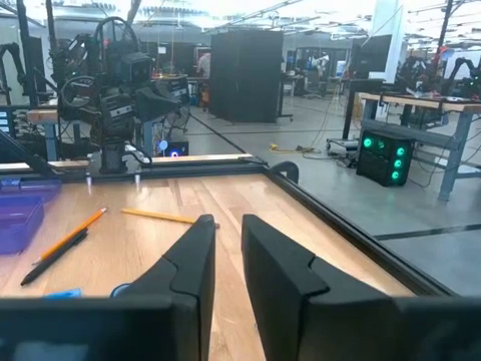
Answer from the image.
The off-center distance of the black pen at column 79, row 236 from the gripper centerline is 20 cm to the left.
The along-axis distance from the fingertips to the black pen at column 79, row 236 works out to 34 cm.
